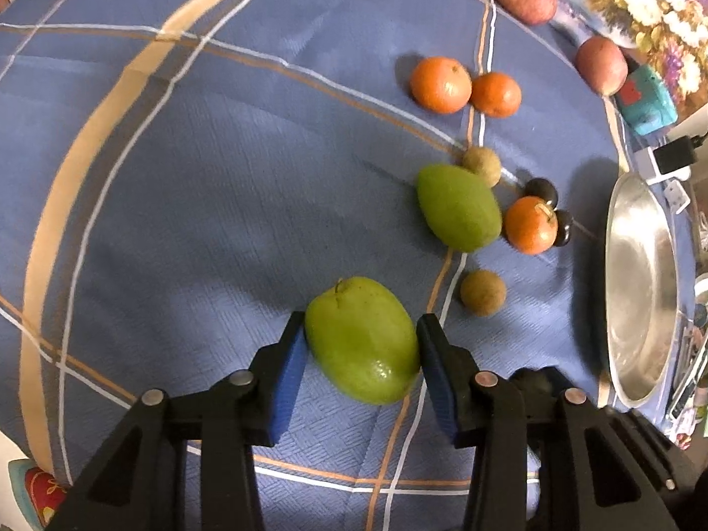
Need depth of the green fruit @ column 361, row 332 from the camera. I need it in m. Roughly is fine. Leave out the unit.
0.10

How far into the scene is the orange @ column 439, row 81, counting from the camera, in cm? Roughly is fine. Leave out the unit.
16

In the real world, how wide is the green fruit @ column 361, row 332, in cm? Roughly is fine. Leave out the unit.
4

